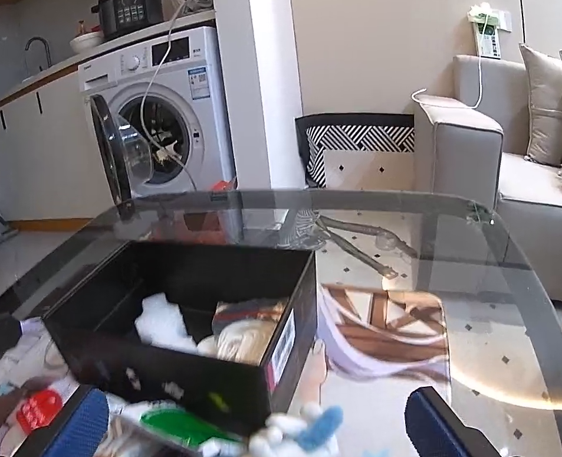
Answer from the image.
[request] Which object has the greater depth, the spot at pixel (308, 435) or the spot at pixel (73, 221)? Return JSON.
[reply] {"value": "spot at pixel (73, 221)"}
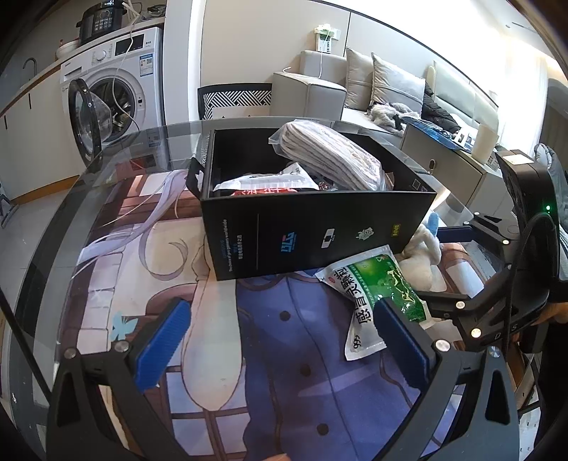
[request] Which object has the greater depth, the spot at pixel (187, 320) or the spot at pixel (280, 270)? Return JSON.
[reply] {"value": "spot at pixel (280, 270)"}
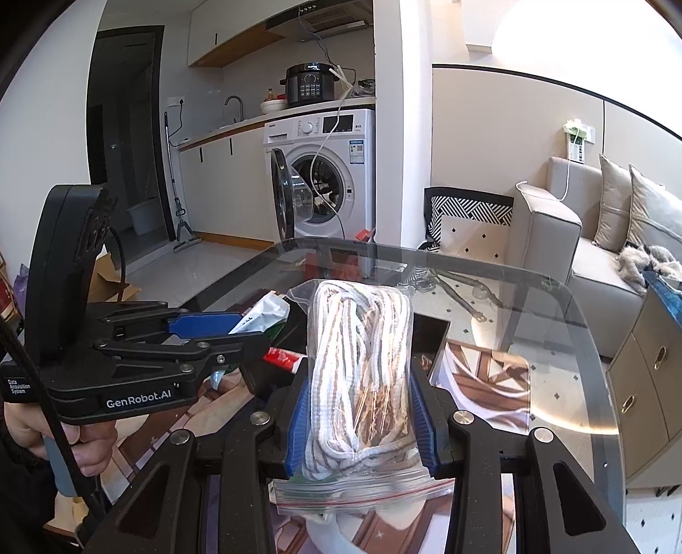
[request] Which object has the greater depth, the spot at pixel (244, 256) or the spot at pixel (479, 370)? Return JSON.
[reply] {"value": "spot at pixel (244, 256)"}
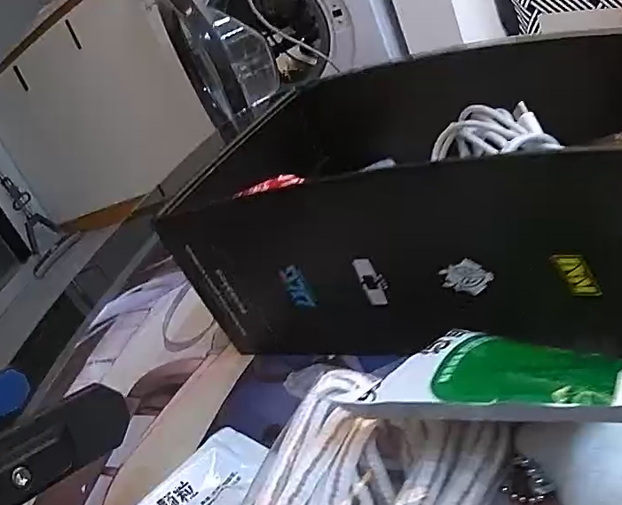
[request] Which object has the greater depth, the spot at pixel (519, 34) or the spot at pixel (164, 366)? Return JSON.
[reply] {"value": "spot at pixel (519, 34)"}
